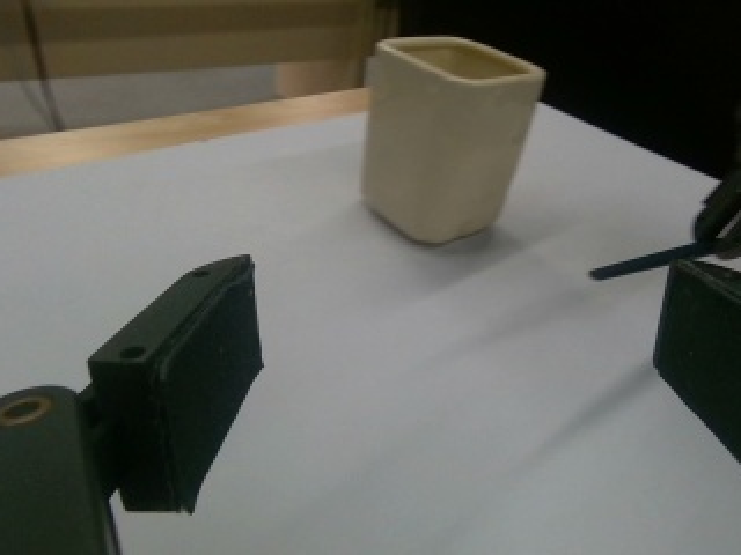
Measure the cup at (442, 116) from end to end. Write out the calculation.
Real size ≈ 13.6 cm
Edges: (406, 235), (467, 40)
Size in pixels = √((467 − 406)² + (235 − 40)²) = 204 px
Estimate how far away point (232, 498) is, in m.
0.183
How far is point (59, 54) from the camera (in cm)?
128.7
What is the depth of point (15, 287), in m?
0.245
